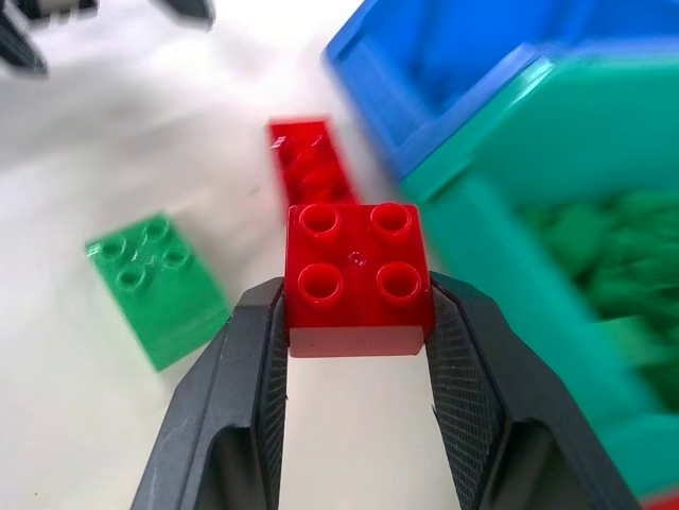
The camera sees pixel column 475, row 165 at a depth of 157 millimetres.
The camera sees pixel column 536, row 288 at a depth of 123 millimetres.
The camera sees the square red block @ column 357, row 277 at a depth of 92 millimetres.
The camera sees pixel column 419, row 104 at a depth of 188 millimetres.
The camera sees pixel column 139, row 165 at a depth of 217 millimetres.
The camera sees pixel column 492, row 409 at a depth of 59 millimetres.
